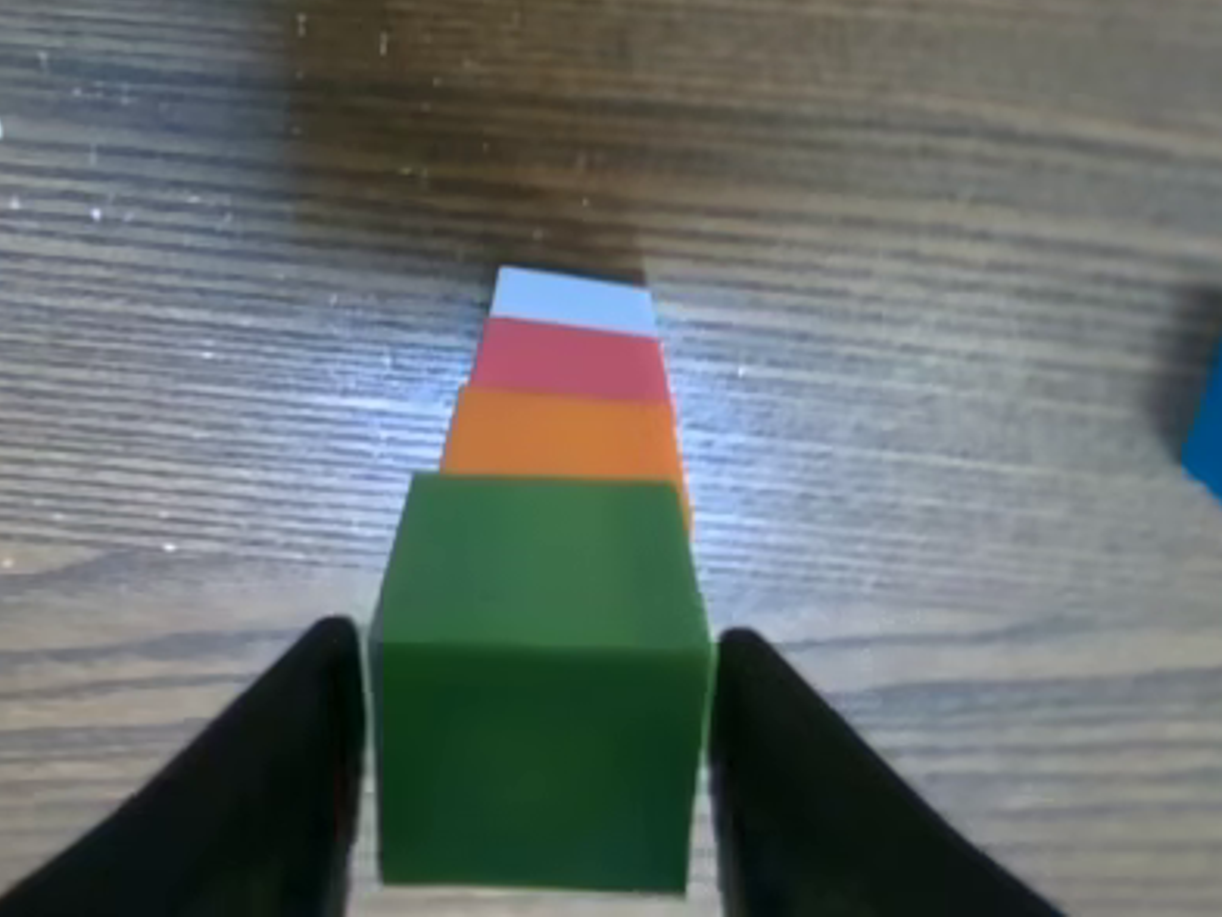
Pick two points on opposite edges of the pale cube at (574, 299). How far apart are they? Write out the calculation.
True size ≈ 2.6 cm
Opposite edges: (493, 290), (653, 309)
Size in the image = √((653 - 493)² + (309 - 290)²) = 161 px
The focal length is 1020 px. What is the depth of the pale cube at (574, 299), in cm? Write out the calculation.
Distance = focal length · true size / size in the image = 1020 · 2.6 / 161 = 16.5 cm
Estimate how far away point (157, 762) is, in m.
0.215
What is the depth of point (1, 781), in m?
0.218
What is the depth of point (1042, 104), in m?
0.161
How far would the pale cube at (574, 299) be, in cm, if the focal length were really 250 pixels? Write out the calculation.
Distance = focal length · true size / size in the image = 250 · 2.6 / 161 = 4.0 cm
